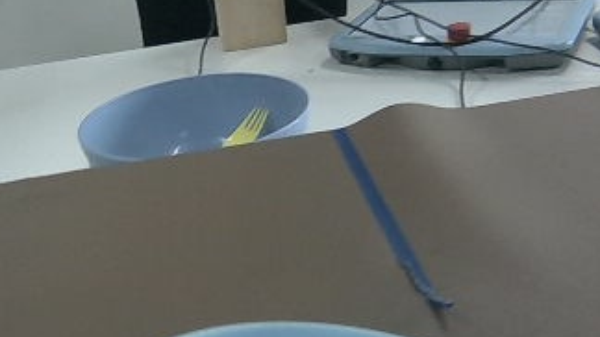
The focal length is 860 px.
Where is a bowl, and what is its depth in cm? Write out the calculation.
Position in the image: (186, 115)
Endpoints: (77, 132), (306, 97)
Size in pixels = √((306 - 77)² + (132 - 97)²) = 232 px
True size ≈ 19.7 cm
Depth = focal length × true size / size in pixels = 860 × 19.7 / 232 = 73.0 cm
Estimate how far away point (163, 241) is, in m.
0.51
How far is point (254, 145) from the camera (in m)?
0.63
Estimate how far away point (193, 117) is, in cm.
80.3
